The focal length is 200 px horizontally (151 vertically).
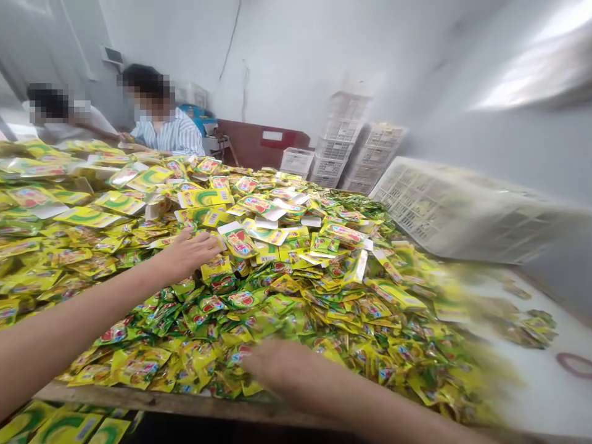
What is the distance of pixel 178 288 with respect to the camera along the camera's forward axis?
36.7cm

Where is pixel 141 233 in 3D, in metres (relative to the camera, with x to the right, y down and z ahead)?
(-0.381, 0.037, 0.458)

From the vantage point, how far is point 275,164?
3.788m

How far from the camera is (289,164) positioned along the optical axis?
278.9 centimetres

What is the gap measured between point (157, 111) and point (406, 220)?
4.542 ft

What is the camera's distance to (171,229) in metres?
0.507

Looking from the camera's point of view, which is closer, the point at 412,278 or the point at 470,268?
the point at 412,278

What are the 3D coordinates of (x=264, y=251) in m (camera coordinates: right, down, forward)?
(-0.080, 0.098, 0.484)

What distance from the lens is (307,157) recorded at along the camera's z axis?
2.823 metres

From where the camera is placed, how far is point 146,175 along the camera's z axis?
1.789 ft

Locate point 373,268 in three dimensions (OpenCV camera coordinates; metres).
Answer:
(0.180, 0.147, 0.476)

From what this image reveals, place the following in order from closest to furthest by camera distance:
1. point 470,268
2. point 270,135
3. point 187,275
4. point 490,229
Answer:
point 187,275 < point 490,229 < point 470,268 < point 270,135

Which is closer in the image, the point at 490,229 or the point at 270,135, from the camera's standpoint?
the point at 490,229

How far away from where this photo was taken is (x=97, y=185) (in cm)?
57.4

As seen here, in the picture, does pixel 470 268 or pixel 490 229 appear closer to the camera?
pixel 490 229

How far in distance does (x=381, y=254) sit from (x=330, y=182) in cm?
261.3

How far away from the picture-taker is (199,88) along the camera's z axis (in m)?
2.406

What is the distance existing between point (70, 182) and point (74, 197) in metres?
0.147

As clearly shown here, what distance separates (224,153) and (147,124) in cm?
243.2

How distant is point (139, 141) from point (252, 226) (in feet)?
4.728

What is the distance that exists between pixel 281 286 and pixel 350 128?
271.5cm

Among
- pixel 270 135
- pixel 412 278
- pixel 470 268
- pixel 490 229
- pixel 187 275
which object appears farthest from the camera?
pixel 270 135

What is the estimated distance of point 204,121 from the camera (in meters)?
2.739
